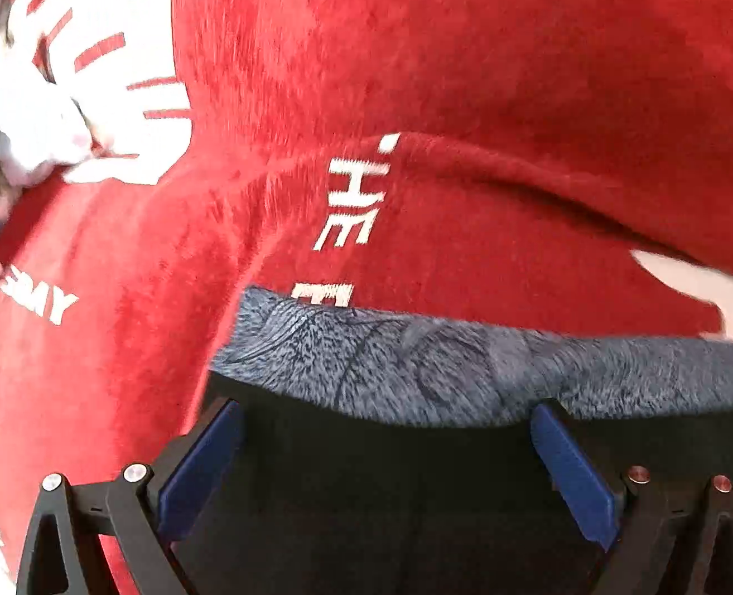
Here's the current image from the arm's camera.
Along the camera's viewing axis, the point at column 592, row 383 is 4 inches out.
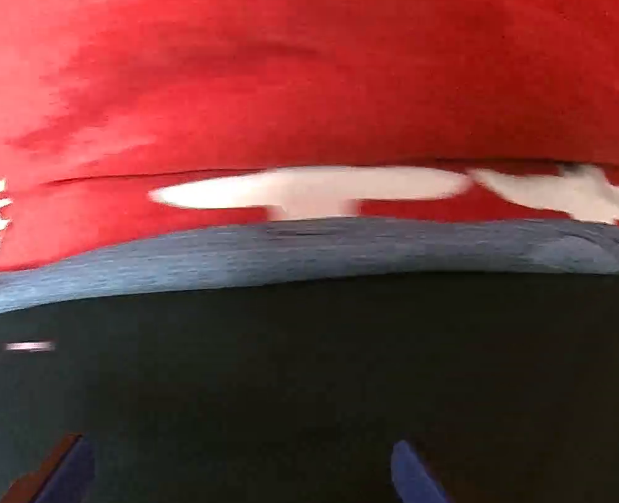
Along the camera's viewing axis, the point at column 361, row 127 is 9 inches out.
